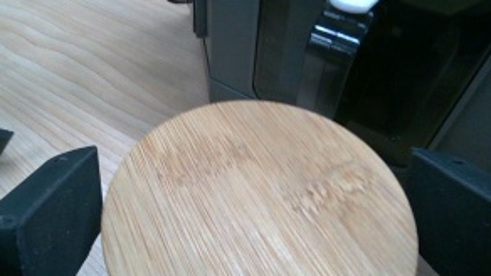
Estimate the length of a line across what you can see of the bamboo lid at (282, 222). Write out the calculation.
True span ≈ 5.9 cm
Edges: (103, 222), (412, 222)
Span in pixels = 412 - 103 = 309 px
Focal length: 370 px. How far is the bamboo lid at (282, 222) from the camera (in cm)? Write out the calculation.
Depth = focal length × true span / span in pixels = 370 × 5.9 / 309 = 7.1 cm
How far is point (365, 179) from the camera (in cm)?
7.7
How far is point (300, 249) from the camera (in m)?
0.066
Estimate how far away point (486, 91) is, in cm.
10.8
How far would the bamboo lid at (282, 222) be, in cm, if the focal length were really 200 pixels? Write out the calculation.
Depth = focal length × true span / span in pixels = 200 × 5.9 / 309 = 3.8 cm
